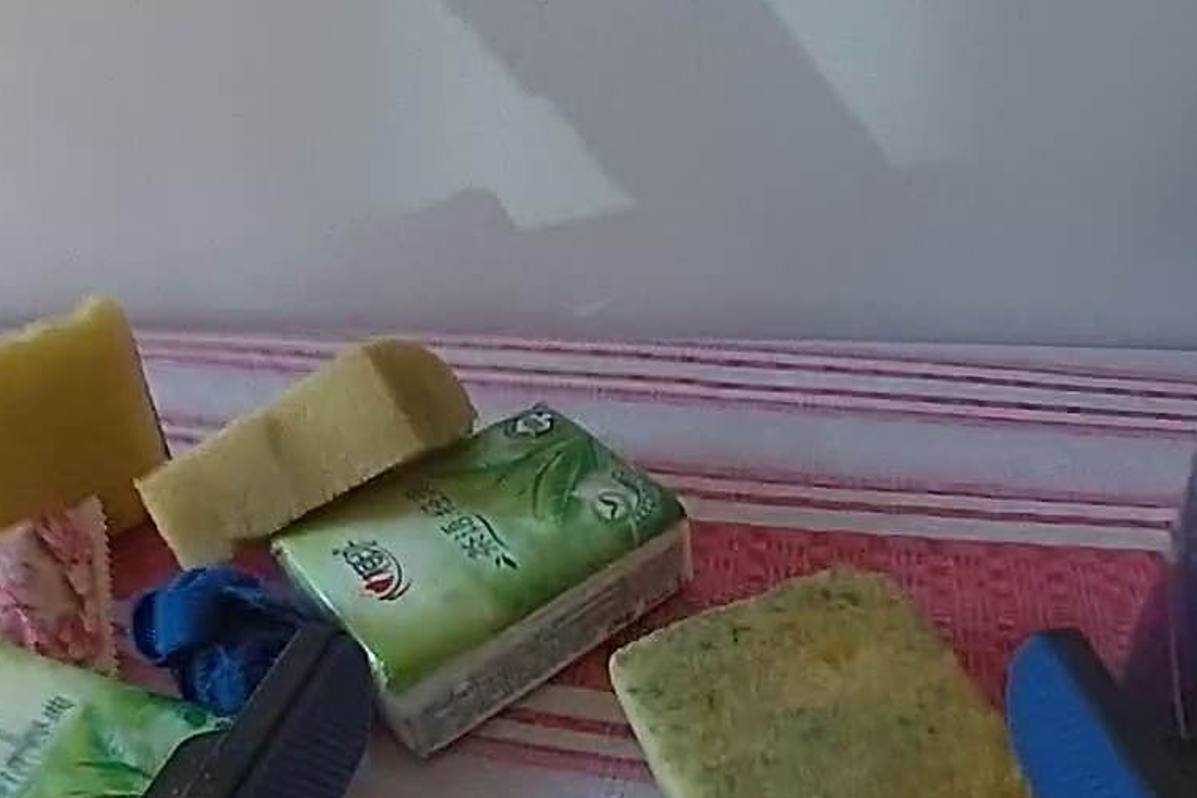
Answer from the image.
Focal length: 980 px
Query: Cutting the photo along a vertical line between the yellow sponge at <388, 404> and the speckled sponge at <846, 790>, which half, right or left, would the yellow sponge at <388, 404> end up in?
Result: left
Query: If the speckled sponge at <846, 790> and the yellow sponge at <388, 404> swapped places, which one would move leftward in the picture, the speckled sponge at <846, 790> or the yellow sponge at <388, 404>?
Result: the speckled sponge
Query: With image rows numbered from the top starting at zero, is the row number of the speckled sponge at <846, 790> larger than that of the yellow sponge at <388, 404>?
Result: yes
